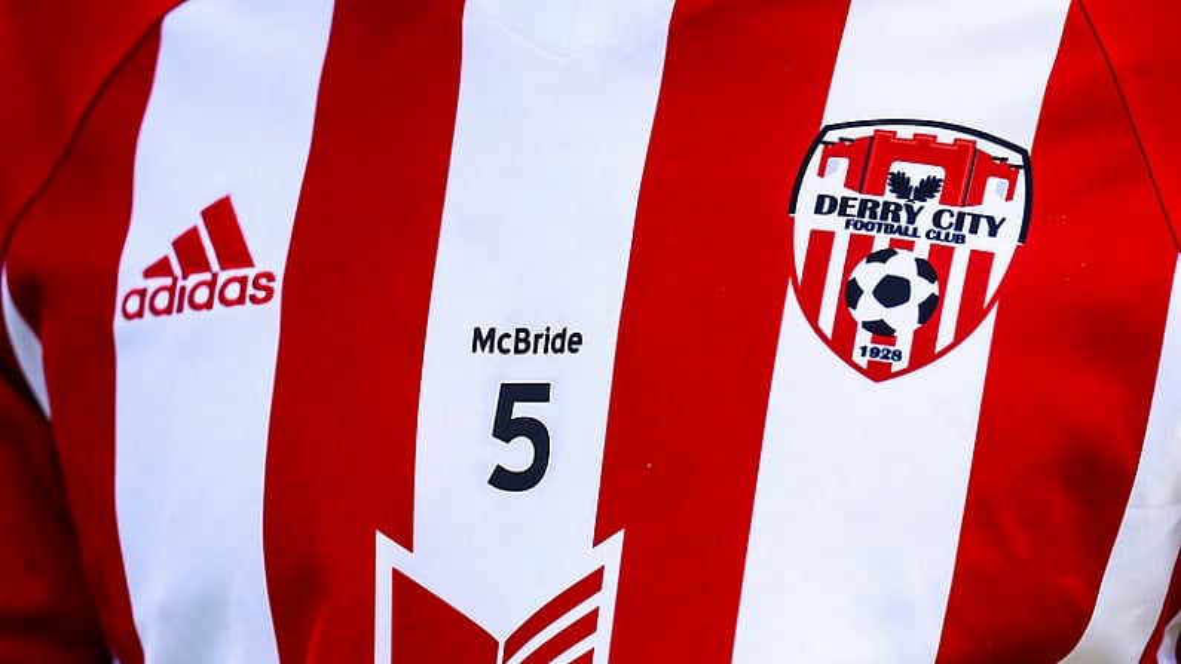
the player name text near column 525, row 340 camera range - 0.87 m
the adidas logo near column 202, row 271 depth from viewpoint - 0.90 m
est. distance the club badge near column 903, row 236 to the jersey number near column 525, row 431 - 0.13 m
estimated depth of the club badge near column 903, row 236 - 0.85 m
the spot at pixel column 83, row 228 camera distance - 0.92 m
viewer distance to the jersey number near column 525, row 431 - 0.87 m
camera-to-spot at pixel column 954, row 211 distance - 0.85 m
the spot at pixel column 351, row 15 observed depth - 0.91 m
